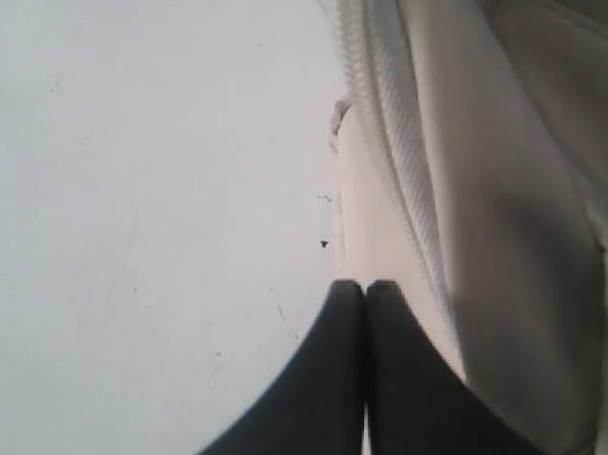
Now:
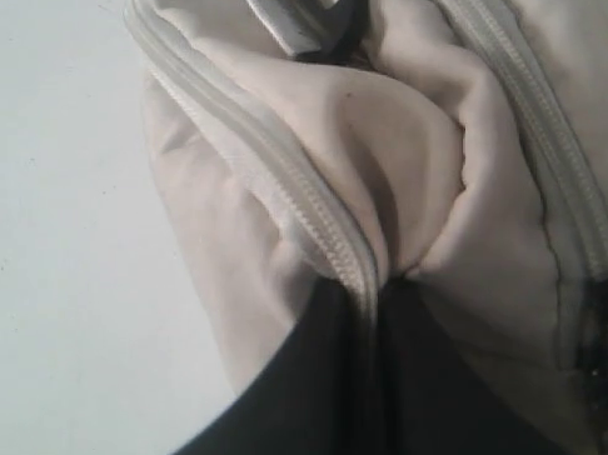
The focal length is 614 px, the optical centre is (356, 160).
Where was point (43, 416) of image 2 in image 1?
[85, 251]
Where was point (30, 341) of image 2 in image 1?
[87, 196]
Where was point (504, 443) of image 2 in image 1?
on the gripper
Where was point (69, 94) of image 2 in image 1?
[160, 28]
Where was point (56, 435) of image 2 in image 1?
[95, 266]
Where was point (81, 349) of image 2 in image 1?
[132, 206]
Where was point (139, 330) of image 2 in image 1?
[187, 198]
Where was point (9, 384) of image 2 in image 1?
[60, 225]
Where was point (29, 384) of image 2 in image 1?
[78, 227]
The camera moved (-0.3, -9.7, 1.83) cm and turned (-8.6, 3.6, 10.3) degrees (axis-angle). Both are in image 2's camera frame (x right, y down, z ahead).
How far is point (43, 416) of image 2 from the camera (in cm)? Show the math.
Same point in image 1: (85, 251)
Lens distortion: small
Corrected for the turn = (85, 251) rotated by (8.6, -3.6, -10.3) degrees = (56, 211)
Parallax in y = 211 - 416 = -205 px
Pixels from centre = 211 - 160 = 51 px
Depth = (focal length * move down - pixels from centre * move ahead) / parallax = (614 * (-9.7) - 51 * 1.83) / (-205) = (-5955.8 - 93.33) / (-205) = -6049.13 / (-205) = 29.5 cm
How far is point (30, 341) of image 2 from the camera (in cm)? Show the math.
Same point in image 1: (87, 196)
Lens distortion: small
Corrected for the turn = (87, 196) rotated by (8.6, -3.6, -10.3) degrees = (44, 156)
Parallax in y = 156 - 341 = -185 px
Pixels from centre = 156 - 160 = -4 px
Depth = (focal length * move down - pixels from centre * move ahead) / parallax = (614 * (-9.7) - (-4) * 1.83) / (-185) = (-5955.8 - (-7.32)) / (-185) = -5948.48 / (-185) = 32.2 cm
